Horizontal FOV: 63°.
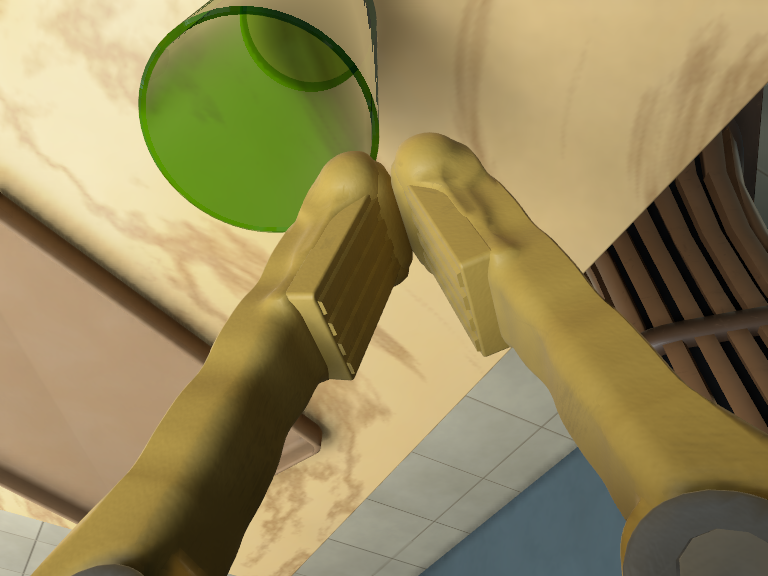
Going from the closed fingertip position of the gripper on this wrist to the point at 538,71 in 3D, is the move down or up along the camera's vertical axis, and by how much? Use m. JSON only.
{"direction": "up", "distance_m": 0.076}

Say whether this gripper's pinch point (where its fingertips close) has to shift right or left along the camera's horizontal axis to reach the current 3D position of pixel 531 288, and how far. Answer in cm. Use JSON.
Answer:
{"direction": "right", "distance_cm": 1.7}

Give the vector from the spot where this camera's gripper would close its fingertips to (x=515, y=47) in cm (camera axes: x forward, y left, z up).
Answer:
(13.3, -5.3, 8.4)

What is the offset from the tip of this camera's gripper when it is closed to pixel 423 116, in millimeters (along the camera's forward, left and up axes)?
(153, -14, 60)

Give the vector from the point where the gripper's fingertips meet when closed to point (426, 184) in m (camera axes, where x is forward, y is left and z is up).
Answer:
(-0.021, -0.004, 0.000)

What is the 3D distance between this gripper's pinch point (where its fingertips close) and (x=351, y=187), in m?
0.020

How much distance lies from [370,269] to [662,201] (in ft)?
3.104

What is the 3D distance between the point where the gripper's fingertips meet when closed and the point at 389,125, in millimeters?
166

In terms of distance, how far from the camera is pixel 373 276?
4.67 inches

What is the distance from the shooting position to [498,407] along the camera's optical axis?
5.883ft

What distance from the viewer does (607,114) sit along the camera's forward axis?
0.933 ft

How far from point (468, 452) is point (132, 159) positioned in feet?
5.786

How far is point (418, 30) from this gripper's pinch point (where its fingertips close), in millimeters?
158

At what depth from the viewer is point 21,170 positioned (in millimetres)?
312

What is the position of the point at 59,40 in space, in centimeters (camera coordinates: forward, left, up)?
(27.1, 14.1, 10.8)

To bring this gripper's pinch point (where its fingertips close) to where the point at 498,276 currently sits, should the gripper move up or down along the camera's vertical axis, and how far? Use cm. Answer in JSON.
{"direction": "down", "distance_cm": 1.8}

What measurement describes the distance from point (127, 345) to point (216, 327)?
58mm

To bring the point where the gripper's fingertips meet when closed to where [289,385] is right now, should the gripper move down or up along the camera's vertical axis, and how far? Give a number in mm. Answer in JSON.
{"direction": "down", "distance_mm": 35}

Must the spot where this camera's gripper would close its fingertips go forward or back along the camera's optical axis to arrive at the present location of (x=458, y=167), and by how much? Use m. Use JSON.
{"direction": "back", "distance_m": 0.020}

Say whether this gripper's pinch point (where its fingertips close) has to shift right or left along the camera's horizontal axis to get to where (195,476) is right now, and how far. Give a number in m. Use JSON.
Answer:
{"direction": "left", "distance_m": 0.029}
